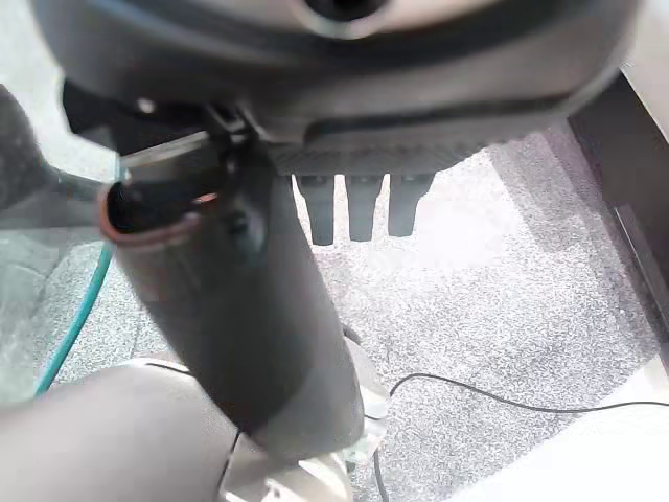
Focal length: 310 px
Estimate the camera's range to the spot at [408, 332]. 59.0 centimeters.
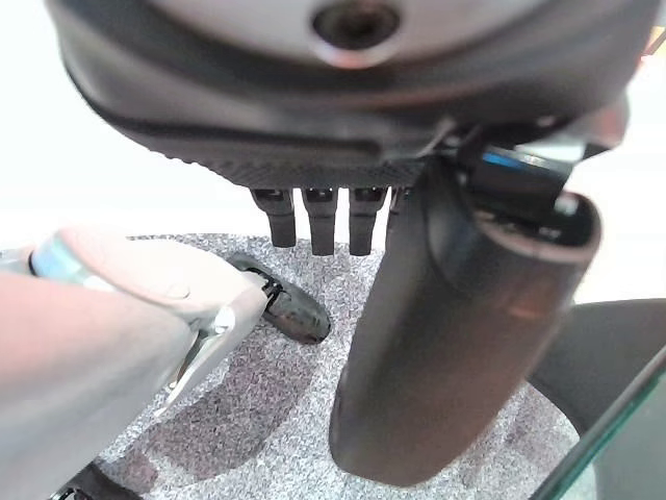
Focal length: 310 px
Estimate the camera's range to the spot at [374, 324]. 7.2 centimeters.
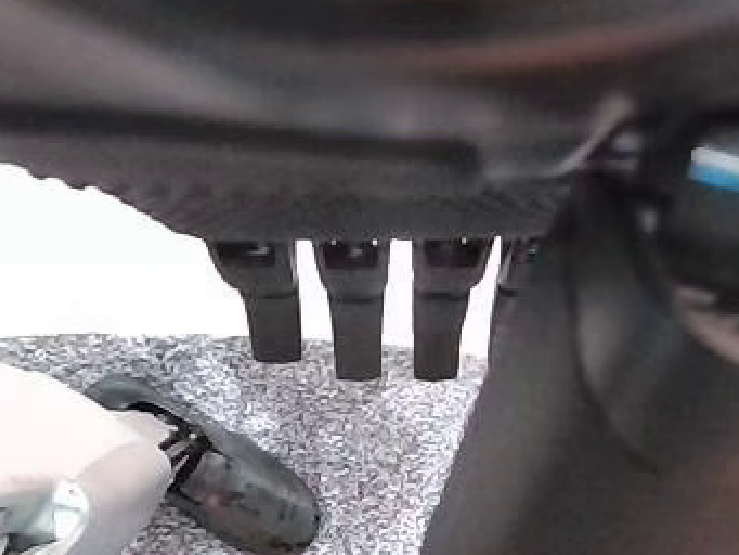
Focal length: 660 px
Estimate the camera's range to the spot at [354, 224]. 10.2 centimeters.
